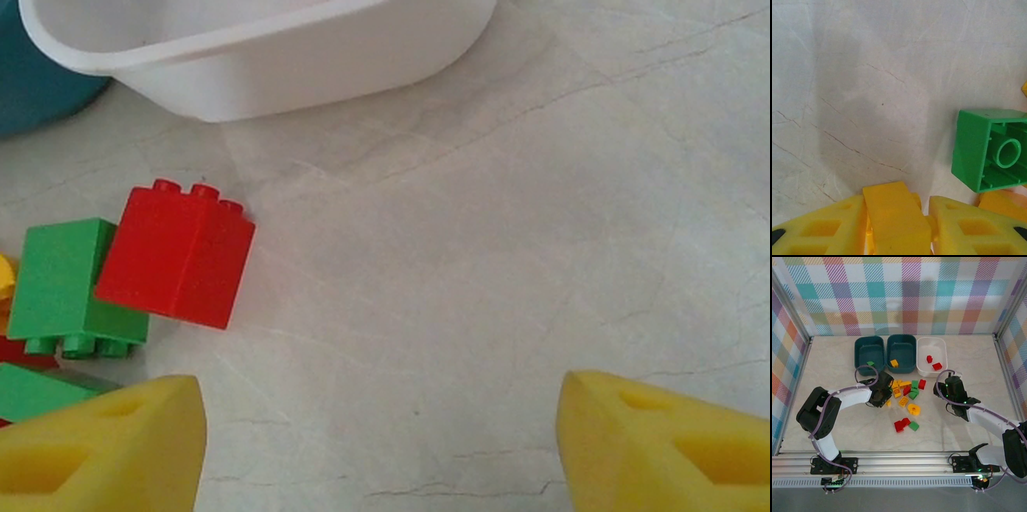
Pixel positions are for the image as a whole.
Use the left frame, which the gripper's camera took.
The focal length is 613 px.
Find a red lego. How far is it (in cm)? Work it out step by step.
Position in the image: (176, 253)
Edge pixels: (159, 312), (197, 184)
Size in pixels = √((197 - 159)² + (312 - 184)²) = 134 px
Real size ≈ 4.2 cm
Distance = focal length · real size / size in pixels = 613 · 4.2 / 134 = 19.2 cm
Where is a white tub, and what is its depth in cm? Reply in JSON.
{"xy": [346, 59], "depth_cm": 18.8}
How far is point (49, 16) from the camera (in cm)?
19.6
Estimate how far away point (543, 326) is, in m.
0.175
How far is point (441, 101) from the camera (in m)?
0.213
